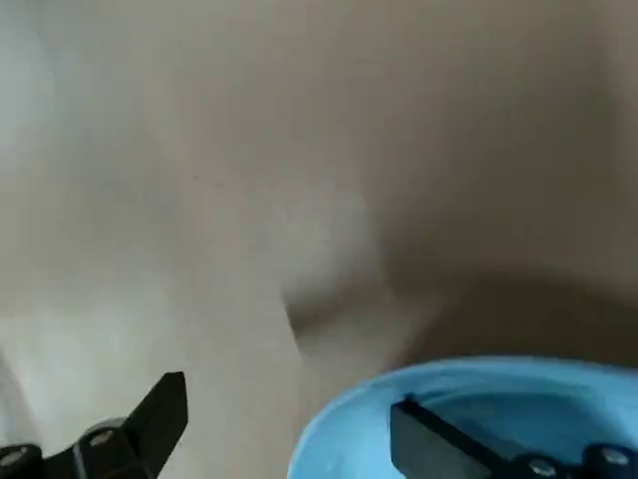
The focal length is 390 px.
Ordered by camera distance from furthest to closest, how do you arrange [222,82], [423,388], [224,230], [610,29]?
[224,230], [222,82], [423,388], [610,29]

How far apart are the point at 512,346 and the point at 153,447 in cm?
10.7

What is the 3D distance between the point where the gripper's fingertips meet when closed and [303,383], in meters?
0.007

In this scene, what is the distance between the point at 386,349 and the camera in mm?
131

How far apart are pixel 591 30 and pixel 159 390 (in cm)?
14.8

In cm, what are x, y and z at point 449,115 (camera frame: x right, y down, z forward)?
(3.3, -3.3, 9.9)

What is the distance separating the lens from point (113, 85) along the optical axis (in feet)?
0.60

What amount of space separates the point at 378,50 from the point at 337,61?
14 mm

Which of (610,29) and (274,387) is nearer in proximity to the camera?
(610,29)

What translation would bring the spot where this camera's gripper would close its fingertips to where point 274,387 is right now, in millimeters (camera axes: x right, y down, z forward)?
(-12, 10, 16)

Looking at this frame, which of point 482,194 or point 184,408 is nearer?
point 482,194

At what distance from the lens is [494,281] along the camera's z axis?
0.10 meters

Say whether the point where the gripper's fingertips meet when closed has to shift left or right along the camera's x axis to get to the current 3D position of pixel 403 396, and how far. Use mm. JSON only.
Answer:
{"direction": "right", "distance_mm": 36}

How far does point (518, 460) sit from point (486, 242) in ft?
0.18

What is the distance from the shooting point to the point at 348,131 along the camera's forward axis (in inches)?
4.62

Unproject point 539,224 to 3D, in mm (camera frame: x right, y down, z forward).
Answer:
(54, -4, 94)

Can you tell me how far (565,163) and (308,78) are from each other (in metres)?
0.08

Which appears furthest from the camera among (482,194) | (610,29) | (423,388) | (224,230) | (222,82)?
(224,230)

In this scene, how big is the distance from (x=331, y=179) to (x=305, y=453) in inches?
4.15

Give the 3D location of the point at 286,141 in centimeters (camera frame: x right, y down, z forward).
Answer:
(-1.2, -3.4, 13.2)

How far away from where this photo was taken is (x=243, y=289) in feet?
0.55

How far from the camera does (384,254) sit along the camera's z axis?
0.400 ft

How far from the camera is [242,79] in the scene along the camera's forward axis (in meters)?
0.14

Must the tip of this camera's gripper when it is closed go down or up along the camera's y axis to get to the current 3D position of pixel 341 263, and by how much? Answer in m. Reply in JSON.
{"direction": "up", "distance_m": 0.047}

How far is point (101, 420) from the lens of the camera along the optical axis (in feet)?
1.06

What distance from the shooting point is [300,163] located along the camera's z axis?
0.13m

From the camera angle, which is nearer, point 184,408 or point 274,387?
point 184,408
